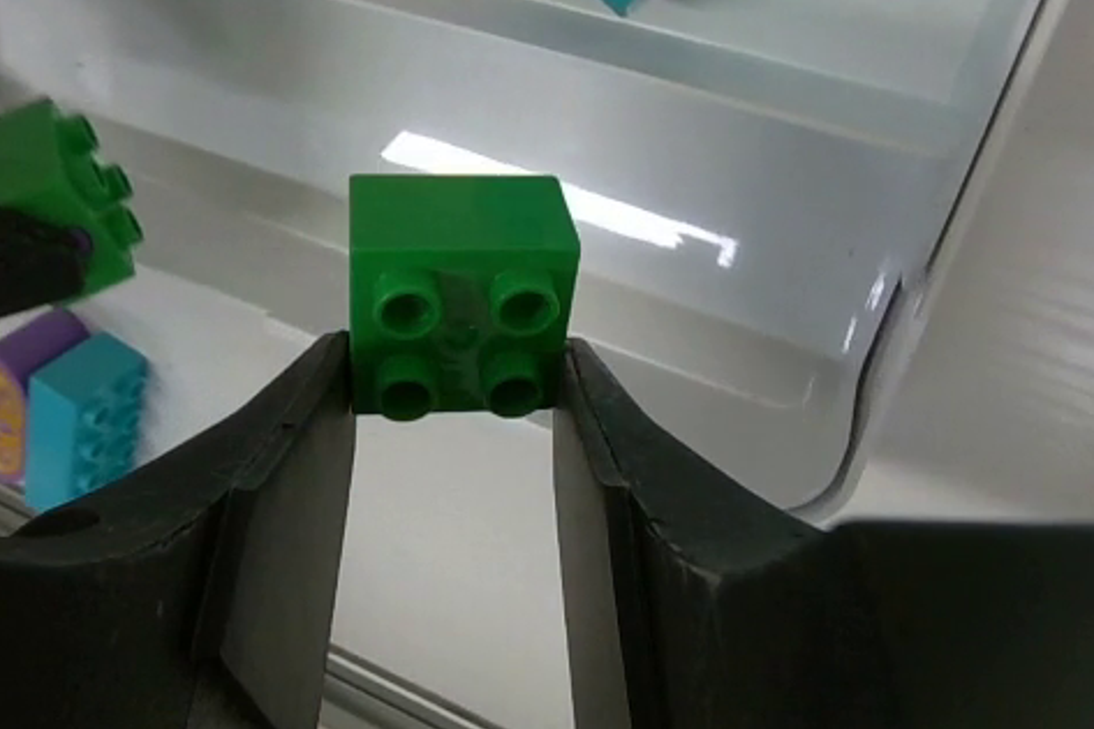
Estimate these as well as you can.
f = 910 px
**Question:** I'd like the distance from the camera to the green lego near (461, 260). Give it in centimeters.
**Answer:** 12.2 centimeters

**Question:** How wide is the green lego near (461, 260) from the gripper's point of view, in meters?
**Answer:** 0.031 meters

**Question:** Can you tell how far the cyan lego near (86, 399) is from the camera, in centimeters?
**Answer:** 29.0 centimeters

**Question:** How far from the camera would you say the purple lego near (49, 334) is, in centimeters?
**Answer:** 30.8 centimeters

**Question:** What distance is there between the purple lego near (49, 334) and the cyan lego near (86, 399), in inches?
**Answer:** 1.3 inches

